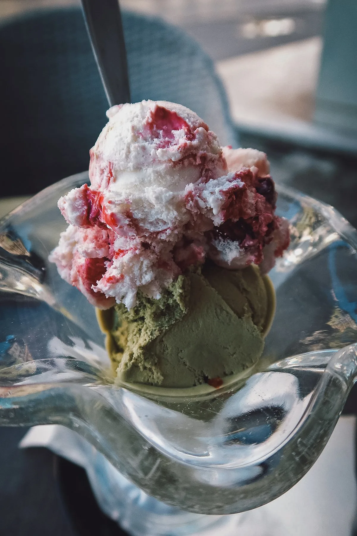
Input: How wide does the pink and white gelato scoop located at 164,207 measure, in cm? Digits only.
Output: 7.2
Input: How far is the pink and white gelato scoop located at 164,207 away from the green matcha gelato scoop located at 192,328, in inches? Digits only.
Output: 1.7
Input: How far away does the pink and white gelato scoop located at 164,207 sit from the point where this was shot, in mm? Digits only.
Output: 212
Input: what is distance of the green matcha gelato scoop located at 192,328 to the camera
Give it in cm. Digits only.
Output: 23.2
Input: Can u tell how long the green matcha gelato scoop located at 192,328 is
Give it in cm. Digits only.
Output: 5.7
